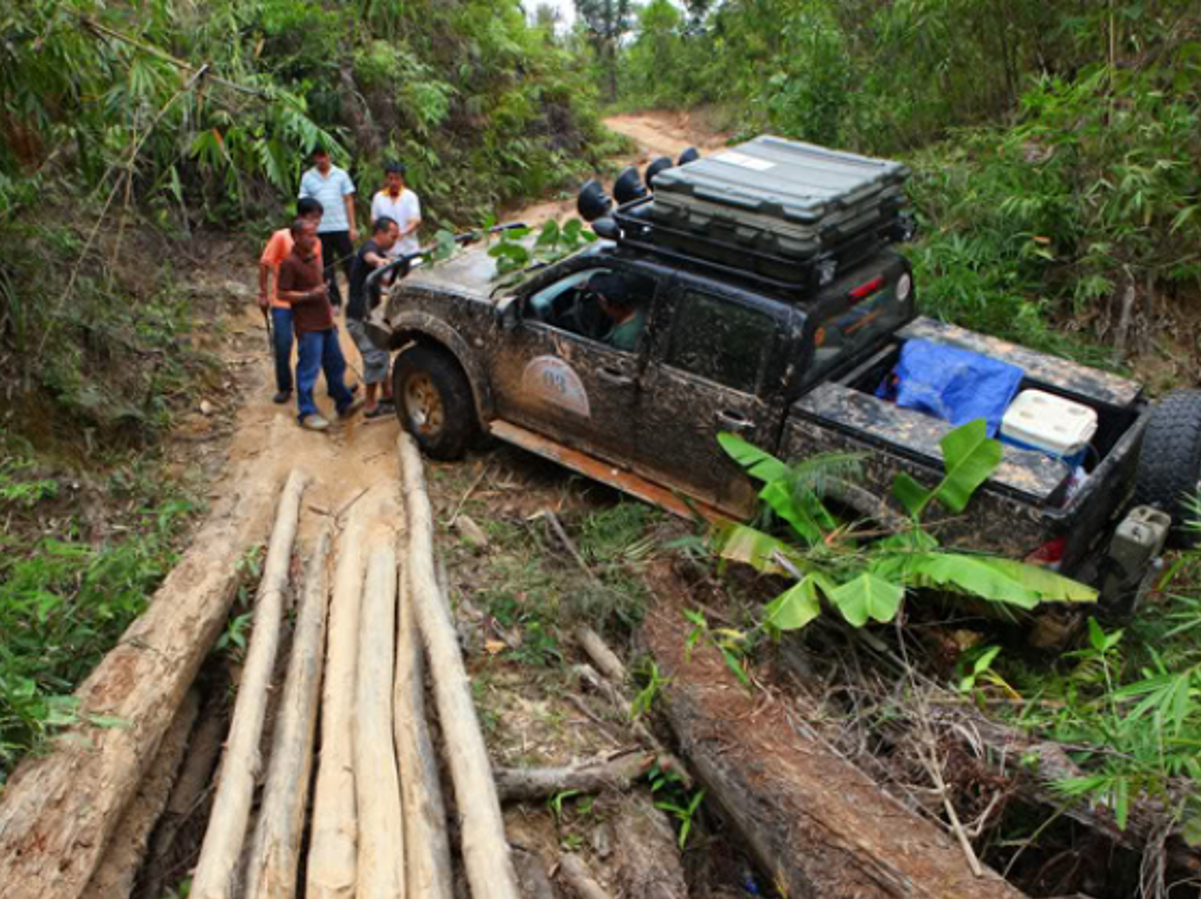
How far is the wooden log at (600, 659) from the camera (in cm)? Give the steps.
Opposite edges: (578, 628), (626, 685)
Actual size ≈ 39.6 cm
Size in pixels = sqrt((626 - 578)^2 + (685 - 628)^2) = 75 px
Focal length ≈ 970 px
Depth = focal length * actual size / size in pixels = 970 * 39.6 / 75 = 512.2 cm
